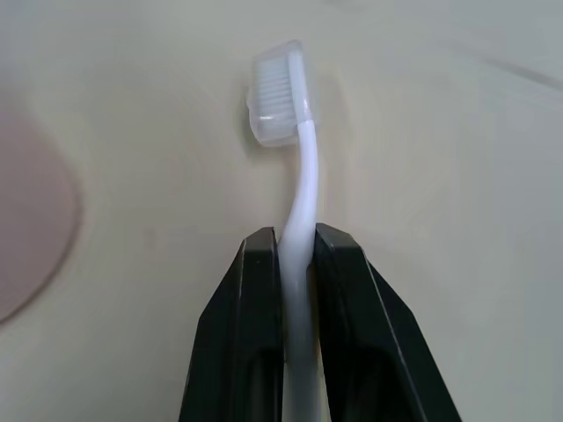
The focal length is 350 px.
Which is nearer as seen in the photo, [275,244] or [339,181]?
[275,244]

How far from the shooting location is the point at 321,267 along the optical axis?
0.076 metres

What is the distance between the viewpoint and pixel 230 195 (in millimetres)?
123

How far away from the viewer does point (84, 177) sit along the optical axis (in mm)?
133

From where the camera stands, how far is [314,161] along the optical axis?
10.1 centimetres

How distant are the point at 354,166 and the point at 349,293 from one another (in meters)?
0.070

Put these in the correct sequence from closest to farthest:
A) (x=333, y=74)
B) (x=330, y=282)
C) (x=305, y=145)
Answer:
(x=330, y=282), (x=305, y=145), (x=333, y=74)

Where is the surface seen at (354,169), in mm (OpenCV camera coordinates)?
(28, -15, 124)

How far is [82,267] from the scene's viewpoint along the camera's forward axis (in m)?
0.117

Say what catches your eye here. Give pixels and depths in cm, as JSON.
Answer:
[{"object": "toothbrush", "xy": [299, 189], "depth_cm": 9.6}]

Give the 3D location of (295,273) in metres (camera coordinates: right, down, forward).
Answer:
(0.004, 0.015, 0.081)

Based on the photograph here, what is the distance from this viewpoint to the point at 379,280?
6.8cm

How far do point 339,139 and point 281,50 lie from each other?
0.038 m

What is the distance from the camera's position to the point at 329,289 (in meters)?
0.070

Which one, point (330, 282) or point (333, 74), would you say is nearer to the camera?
point (330, 282)

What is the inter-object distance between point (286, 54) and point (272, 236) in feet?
0.234

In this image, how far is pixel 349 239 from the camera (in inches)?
3.08

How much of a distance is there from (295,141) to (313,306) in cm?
5.7
